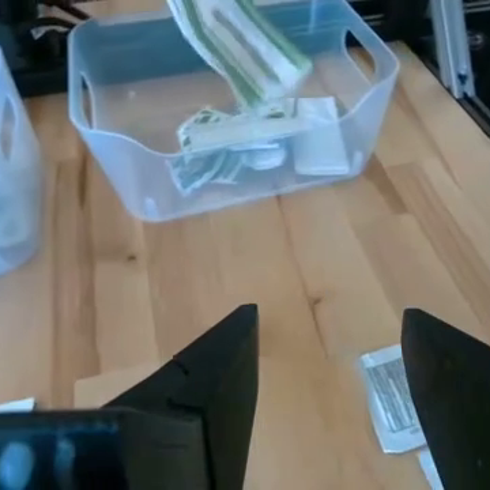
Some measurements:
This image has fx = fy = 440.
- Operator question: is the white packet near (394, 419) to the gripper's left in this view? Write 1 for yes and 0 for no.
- 0
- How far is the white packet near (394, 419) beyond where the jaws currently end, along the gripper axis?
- 78 mm.
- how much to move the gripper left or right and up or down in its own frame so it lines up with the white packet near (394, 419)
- 37 mm to the right and 97 mm down.
